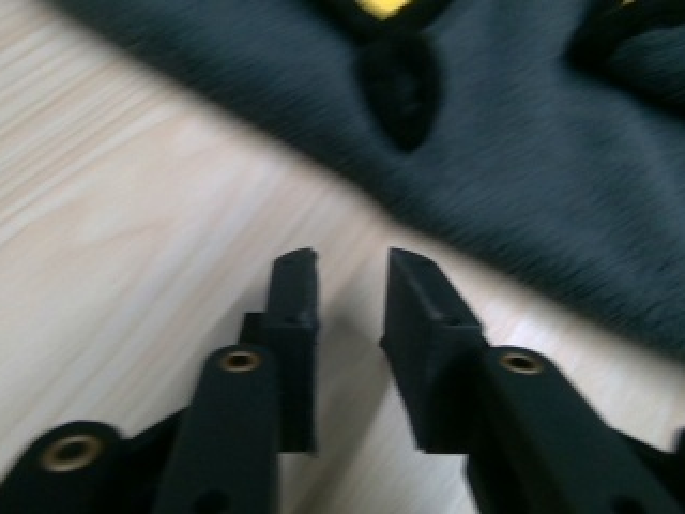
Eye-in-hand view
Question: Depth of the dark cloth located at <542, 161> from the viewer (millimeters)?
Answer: Looks like 132 mm.

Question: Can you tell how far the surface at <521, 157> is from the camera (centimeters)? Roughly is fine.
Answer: 13 cm or so.

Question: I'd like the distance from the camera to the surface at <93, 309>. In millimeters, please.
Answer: Close to 107 mm.

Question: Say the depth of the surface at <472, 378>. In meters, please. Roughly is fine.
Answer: The surface at <472, 378> sits about 0.07 m away.

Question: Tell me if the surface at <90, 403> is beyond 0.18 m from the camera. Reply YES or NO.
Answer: NO

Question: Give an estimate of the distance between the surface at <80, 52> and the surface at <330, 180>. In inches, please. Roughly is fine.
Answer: Close to 4 in.

